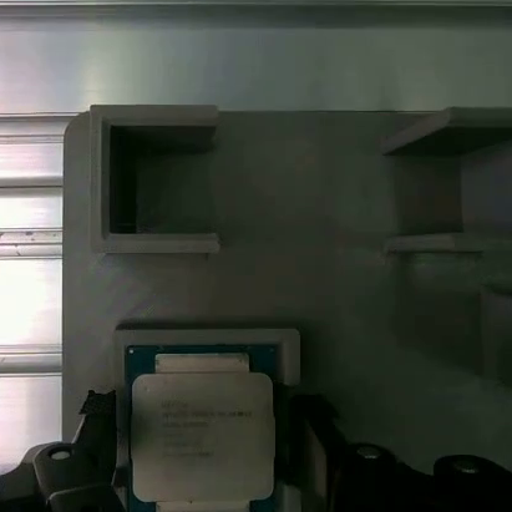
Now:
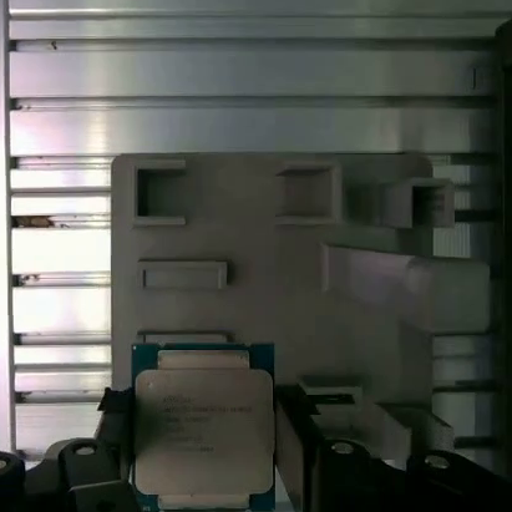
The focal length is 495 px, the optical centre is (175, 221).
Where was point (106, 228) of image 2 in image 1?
[55, 258]
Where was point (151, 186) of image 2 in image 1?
[141, 173]
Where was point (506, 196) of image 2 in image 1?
out of view
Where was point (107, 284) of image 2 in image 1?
[58, 367]
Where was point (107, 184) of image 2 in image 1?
[57, 174]
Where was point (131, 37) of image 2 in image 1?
out of view
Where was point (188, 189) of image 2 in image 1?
[215, 180]
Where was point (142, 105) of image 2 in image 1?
[124, 21]
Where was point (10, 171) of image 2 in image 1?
out of view
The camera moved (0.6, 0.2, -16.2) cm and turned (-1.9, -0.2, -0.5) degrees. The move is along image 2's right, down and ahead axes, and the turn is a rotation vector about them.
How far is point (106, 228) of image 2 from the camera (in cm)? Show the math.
Same point in image 1: (55, 258)
Lens distortion: small
Without the rotation = (55, 258) rotated by (1.9, 0.2, 0.5) degrees = (57, 240)
Disparity in x = 57 − 106 = -49 px
Pixels from centre = 57 − 175 = -118 px
Depth = (focal length × move right − pixels from centre × move ahead) ÷ disparity = (495 × 0.6 − (-118) × (-16.2)) ÷ (-49) = (297 − 1911.6) ÷ (-49) = -1614.6 ÷ (-49) = 33.0 cm
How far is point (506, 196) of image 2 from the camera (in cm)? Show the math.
Same point in image 1: out of view, so can't triangulate
Estimated depth ≈ 32.2 cm
